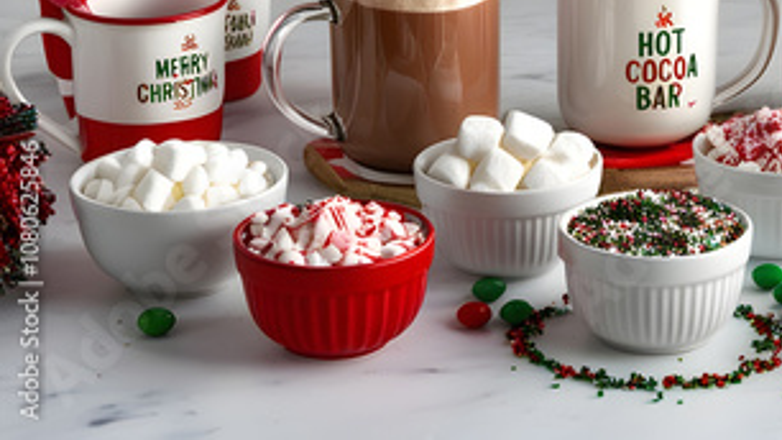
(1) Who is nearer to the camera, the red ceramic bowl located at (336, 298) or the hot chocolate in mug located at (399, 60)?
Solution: the red ceramic bowl
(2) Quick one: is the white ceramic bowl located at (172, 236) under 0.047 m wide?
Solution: no
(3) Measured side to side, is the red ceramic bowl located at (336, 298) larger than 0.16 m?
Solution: no
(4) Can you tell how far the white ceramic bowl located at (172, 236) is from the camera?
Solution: about 1.31 m
